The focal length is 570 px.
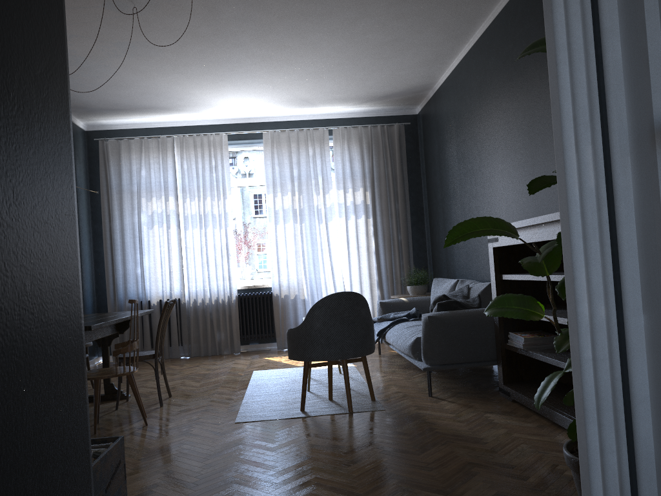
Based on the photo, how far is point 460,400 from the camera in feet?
12.9

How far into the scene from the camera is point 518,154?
14.6 feet

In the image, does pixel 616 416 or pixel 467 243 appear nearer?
pixel 616 416

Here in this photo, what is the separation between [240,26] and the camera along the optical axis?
4690 millimetres

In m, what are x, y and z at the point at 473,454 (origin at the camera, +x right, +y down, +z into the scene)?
(0.70, 0.97, 2.82)

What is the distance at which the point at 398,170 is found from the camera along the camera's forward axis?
24.1ft

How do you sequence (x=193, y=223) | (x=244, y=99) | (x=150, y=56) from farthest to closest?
(x=193, y=223) → (x=244, y=99) → (x=150, y=56)

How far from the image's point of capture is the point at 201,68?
5561 mm

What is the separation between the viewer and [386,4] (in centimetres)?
447

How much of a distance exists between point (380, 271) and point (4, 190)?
610 centimetres

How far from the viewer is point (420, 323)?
5.17 m

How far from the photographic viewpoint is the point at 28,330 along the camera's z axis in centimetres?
143

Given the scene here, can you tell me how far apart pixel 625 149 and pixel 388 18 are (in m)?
4.42

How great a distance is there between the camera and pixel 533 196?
4239mm

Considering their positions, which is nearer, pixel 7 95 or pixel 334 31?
pixel 7 95

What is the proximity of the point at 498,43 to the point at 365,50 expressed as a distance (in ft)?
4.16

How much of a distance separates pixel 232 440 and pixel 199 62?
362cm

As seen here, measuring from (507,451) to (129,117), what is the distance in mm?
5992

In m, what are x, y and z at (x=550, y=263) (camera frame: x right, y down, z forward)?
(0.70, 0.02, 1.81)

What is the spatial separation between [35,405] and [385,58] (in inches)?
195

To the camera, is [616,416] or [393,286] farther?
[393,286]

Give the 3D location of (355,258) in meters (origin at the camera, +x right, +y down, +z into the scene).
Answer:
(0.32, 0.02, 7.32)

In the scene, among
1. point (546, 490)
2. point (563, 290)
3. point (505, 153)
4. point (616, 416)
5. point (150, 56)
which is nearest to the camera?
point (616, 416)
